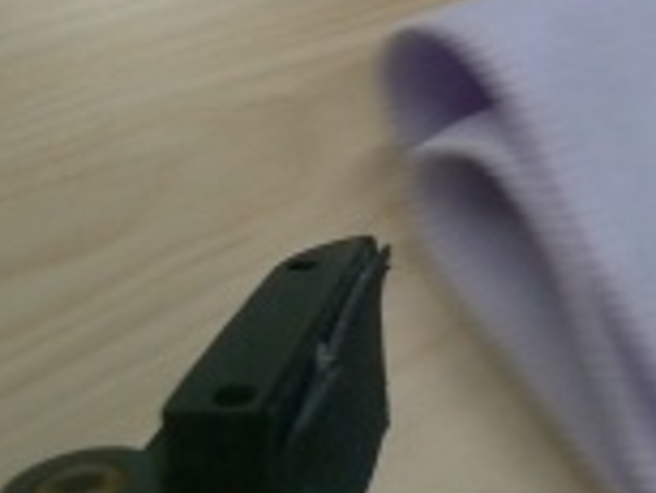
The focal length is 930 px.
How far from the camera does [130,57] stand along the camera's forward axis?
21.3 cm

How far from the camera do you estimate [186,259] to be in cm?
18.5

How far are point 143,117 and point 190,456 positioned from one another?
0.457 ft

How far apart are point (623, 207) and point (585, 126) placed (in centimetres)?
1.9

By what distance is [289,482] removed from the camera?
0.074 m

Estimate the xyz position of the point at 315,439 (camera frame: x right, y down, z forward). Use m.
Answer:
(-0.001, 0.016, 0.080)

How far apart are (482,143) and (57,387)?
0.086 metres

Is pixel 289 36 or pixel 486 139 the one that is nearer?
pixel 486 139

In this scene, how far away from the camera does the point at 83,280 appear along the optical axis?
181 mm

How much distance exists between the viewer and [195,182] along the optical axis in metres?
0.195

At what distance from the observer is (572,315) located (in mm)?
169

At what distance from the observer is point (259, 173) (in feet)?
0.646

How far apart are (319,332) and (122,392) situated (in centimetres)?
9.2

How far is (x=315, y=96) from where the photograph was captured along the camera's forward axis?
210 mm

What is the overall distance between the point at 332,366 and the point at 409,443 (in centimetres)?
8.5

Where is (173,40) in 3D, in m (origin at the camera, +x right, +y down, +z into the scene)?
(-0.032, -0.045, 0.216)

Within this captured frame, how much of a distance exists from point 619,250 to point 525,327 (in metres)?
0.024

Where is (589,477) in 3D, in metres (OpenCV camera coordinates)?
(0.047, 0.042, 0.161)

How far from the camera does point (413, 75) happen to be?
0.199 m
